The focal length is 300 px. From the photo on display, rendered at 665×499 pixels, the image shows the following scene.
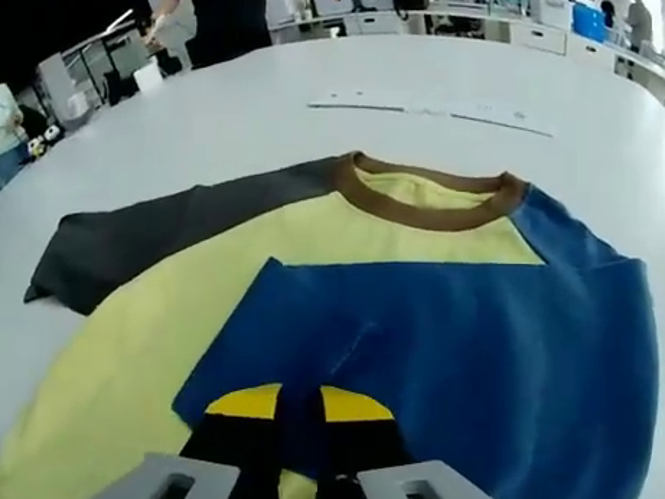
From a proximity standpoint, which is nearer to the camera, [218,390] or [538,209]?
[218,390]

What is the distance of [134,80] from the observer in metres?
0.928

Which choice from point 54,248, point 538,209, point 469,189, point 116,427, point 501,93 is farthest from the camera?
point 501,93

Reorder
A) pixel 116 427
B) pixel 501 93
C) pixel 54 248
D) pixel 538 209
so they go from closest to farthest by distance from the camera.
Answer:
pixel 116 427, pixel 538 209, pixel 54 248, pixel 501 93

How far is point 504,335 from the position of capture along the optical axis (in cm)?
11.9

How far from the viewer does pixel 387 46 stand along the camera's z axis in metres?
0.581

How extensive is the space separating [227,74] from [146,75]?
2.008 ft

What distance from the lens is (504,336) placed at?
11.9 centimetres

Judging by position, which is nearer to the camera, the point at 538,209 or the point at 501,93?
the point at 538,209

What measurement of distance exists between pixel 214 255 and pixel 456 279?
144mm

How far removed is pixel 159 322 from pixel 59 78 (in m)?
6.012

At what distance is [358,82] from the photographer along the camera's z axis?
1.313 feet

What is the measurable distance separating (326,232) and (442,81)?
0.336 m

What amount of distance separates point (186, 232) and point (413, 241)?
16.4 centimetres

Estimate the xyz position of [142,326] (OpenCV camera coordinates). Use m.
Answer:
(-0.110, 0.047, 0.149)

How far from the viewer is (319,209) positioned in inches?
7.95

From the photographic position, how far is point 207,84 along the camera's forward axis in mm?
628

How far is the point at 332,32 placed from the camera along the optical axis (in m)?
2.272

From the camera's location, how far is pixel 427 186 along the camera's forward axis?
200mm

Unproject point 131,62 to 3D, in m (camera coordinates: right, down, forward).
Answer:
(-3.161, -3.074, 3.470)

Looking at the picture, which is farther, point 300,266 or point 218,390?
point 300,266

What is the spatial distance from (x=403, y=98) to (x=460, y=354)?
0.315 meters

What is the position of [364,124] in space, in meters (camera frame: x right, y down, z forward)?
(0.035, -0.129, 0.298)
